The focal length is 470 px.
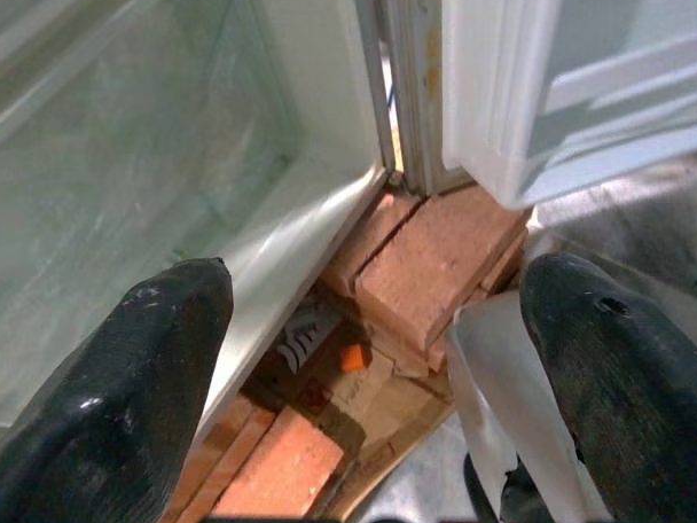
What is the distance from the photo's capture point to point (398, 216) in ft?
1.62

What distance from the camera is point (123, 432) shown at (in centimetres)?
6.0

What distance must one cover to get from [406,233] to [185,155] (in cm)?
23.0

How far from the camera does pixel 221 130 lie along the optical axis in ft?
1.31

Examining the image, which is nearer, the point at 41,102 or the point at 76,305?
the point at 41,102

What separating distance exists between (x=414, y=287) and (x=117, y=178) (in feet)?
0.92

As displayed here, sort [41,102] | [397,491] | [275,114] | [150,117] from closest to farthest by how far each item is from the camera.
[41,102] < [150,117] < [275,114] < [397,491]

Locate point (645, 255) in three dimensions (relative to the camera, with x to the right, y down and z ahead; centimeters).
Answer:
(42.4, -0.9, 65.5)

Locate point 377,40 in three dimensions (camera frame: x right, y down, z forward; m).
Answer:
(0.022, -0.168, 0.351)

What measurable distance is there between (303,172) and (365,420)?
0.32m

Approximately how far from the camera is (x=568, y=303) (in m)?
0.08

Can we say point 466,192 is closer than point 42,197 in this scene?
No

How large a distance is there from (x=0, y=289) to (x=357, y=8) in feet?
1.01

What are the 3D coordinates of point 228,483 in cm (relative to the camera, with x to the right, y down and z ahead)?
(-12.8, 23.7, 49.6)

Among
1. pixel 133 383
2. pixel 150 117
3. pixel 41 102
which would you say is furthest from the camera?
pixel 150 117

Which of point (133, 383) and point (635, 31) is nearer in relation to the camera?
point (133, 383)

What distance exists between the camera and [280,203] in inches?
18.72

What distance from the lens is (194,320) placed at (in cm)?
7.8

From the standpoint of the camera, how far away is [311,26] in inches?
14.75

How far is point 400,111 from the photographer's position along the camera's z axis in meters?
0.41

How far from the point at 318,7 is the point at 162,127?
0.15 m

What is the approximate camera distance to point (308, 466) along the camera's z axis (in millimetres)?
512

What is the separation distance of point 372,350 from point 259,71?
0.38 metres
